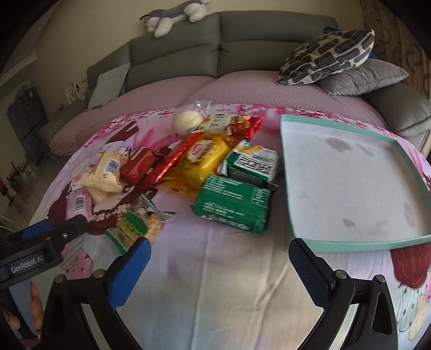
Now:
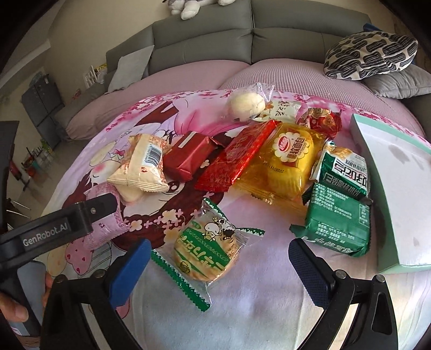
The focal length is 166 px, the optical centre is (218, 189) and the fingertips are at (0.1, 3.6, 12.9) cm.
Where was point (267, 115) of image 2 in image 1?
[203, 128]
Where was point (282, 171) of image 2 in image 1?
[190, 169]
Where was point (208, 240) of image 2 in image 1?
[138, 219]
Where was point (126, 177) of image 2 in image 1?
[93, 182]
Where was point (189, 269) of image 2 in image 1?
[124, 237]
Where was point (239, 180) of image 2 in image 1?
[167, 179]
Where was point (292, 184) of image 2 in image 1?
[197, 177]
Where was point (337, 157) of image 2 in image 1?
[243, 153]
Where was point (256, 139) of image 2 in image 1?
[179, 148]
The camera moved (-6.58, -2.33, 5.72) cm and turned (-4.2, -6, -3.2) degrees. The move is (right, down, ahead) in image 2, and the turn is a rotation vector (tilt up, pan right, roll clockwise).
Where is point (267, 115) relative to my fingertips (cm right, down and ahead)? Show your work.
Same point in image 1: (203, 128)
Lens distortion: too large to triangulate
Depth ≈ 23.1 cm
Right of the camera ≈ 7.6 cm
Down from the camera ≈ -11.5 cm
Offset = (right, down, depth) − fingertips = (7.6, -11.5, 23.1) − (0.1, 3.6, 12.9) = (7.5, -15.1, 10.2) cm
Is that point where the fingertips would close? no
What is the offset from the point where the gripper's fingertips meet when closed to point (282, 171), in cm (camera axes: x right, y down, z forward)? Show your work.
Same point in image 1: (190, 169)
Lens distortion: small
With the camera's turn undone = (190, 169) rotated by (4.2, 6, 3.2) degrees = (209, 156)
Shift in x = 209 − 282 = -73 px
Pixels from centre = 209 − 218 = -9 px
Depth = (focal length × move right − pixels from centre × move ahead) / shift = (166 × (-6.58) − (-9) × 5.72) / (-73) = (-1092.28 − (-51.48)) / (-73) = -1040.8 / (-73) = 14.3 cm
Right of the camera ≈ 5.8 cm
Down from the camera ≈ -1.7 cm
Offset = (right, down, depth) − fingertips = (5.8, -1.7, 14.3) − (0.1, 3.6, 12.9) = (5.7, -5.3, 1.4) cm
Is that point where the fingertips would close? no
